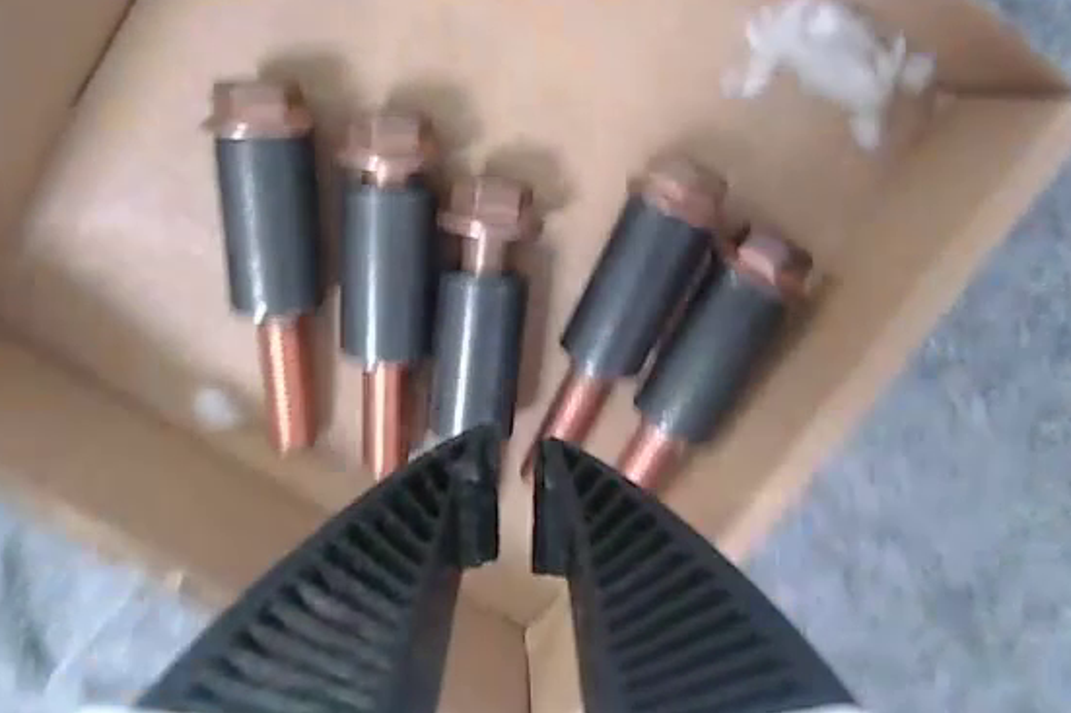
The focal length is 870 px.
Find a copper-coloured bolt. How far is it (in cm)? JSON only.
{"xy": [290, 387], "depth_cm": 17.8}
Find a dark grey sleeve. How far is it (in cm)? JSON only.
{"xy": [263, 230], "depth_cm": 16.5}
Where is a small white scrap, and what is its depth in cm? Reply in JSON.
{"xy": [825, 45], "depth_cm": 16.3}
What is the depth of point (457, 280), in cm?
16.9
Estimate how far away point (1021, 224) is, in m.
0.184
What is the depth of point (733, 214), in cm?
17.9
